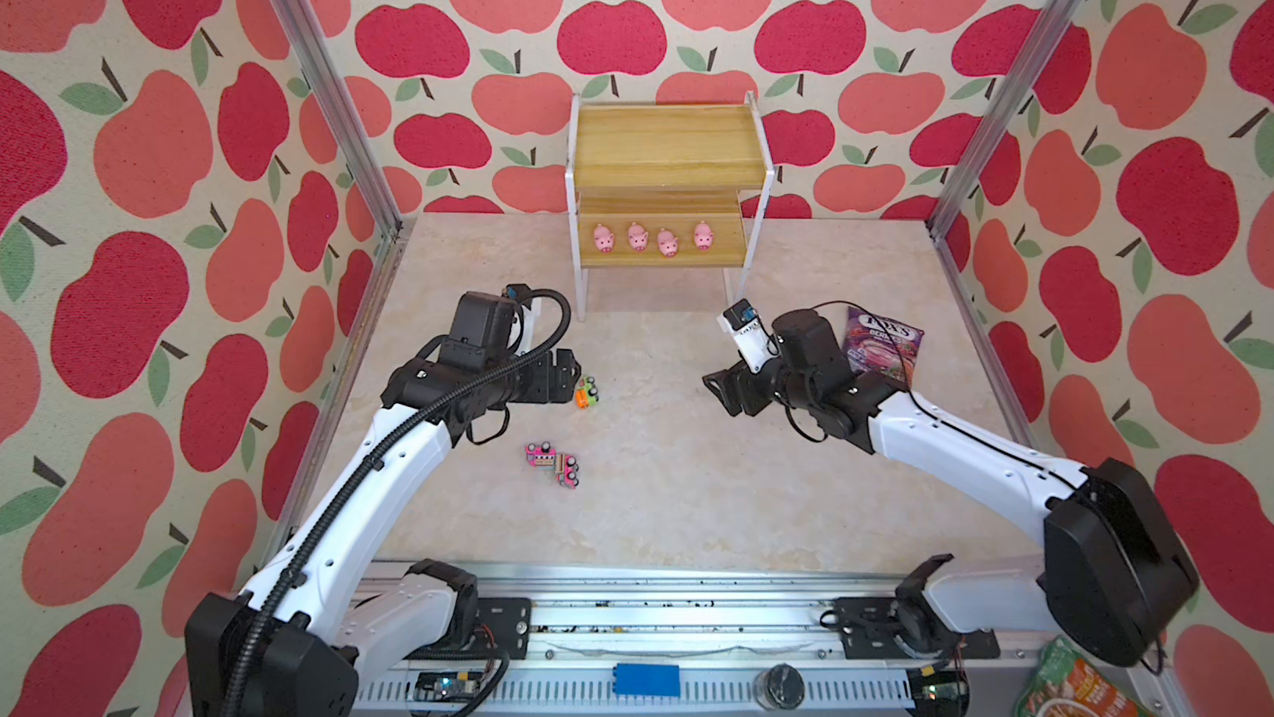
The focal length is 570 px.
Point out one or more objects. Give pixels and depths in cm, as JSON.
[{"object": "pink toy car", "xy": [543, 456], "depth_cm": 88.5}, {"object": "pink pig toy near shelf", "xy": [703, 235], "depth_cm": 96.3}, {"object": "wooden two-tier shelf", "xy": [672, 184], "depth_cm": 82.3}, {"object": "pink pig toy", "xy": [637, 236], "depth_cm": 95.9}, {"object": "pink green toy truck", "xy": [566, 466], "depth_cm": 87.4}, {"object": "pink pig toy", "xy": [602, 238], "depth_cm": 95.8}]
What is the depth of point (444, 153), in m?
1.150
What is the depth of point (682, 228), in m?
0.986
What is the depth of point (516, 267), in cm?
116.5
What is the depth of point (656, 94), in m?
1.055
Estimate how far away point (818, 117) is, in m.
1.090
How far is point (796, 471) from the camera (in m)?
0.896
